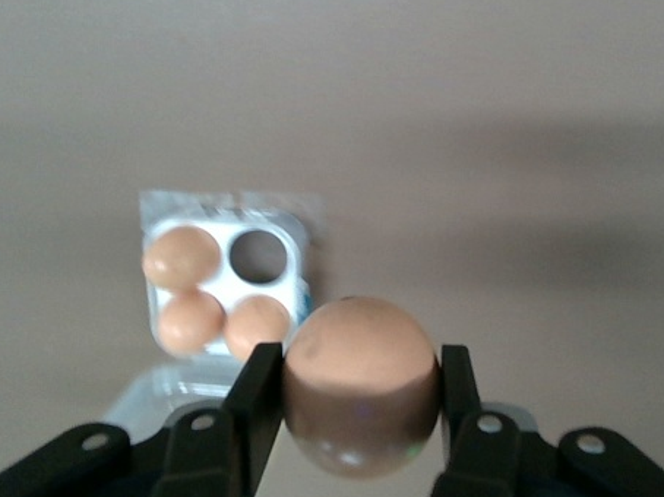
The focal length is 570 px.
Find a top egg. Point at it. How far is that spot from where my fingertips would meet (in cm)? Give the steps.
Where the fingertips would meet: pixel (364, 376), depth ≈ 16.4 cm
Top egg: pixel (182, 259), depth ≈ 34.5 cm
Ahead = object depth − fingertip depth = 34.5 − 16.4 = 18.1 cm
Right of the fingertips ≈ -12.3 cm
Down from the fingertips ≈ -0.5 cm
Straight-line distance = √(ahead² + right² + down²) = √(18.1² + (-12.3)² + (-0.5)²) = 21.9 cm
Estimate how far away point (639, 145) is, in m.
0.356
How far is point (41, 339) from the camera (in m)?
0.428
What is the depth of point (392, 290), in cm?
39.4
